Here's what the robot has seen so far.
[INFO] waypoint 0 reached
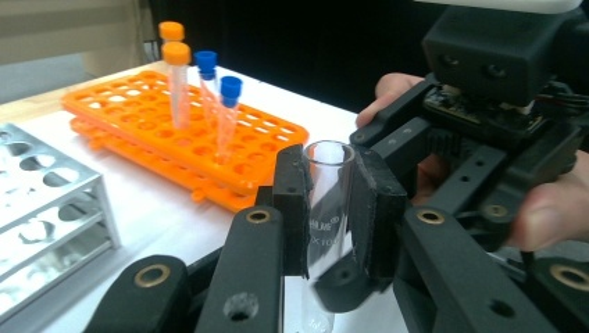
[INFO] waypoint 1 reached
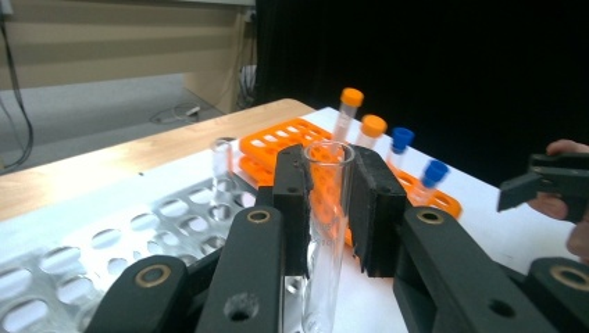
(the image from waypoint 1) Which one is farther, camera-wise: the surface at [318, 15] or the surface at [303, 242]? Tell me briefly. It's the surface at [318, 15].
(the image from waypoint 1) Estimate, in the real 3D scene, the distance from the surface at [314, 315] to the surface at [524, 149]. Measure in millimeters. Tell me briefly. Roughly 1090 mm in a straight line.
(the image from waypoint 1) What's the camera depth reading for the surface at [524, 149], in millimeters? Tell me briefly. Its depth is about 923 mm.
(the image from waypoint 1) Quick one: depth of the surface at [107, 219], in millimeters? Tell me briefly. I'd estimate 287 mm.
